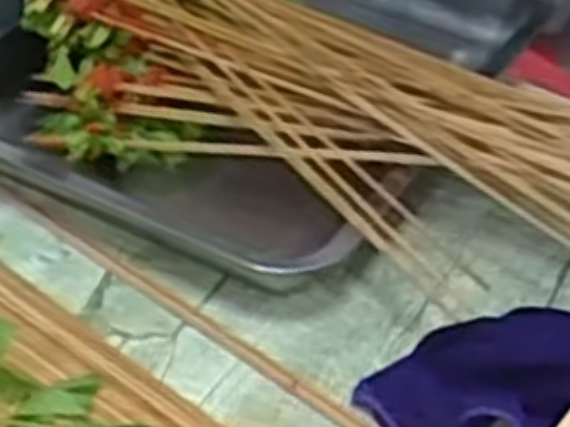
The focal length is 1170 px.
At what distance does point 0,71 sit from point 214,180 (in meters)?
0.16

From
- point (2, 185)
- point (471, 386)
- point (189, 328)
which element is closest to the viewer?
point (471, 386)

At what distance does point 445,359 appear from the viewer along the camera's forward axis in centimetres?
57.3

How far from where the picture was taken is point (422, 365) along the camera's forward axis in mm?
579

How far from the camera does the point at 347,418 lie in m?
0.58

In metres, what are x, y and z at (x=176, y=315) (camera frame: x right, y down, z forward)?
(-0.059, 0.055, 0.633)

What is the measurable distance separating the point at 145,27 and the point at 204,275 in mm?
174

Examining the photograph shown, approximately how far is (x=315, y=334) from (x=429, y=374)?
78 millimetres

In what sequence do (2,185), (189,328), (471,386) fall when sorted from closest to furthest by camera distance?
(471,386) → (189,328) → (2,185)

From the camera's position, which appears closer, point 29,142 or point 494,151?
point 494,151

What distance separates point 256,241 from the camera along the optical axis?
2.190ft

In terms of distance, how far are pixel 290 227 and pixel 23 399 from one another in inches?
7.23

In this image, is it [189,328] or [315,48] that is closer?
[189,328]

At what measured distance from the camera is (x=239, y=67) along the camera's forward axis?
0.71m

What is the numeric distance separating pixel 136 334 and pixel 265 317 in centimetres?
7.1

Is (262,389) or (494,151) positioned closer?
(262,389)

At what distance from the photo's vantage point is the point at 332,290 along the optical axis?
0.65 meters

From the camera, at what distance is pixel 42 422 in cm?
54.6

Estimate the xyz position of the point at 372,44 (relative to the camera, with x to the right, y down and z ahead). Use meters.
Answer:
(0.055, -0.105, 0.735)

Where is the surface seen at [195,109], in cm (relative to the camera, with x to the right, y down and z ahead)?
(-5.6, -6.4, 72.8)

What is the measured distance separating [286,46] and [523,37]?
213 millimetres

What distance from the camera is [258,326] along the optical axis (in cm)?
62.7

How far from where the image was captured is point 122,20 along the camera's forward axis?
73.5cm
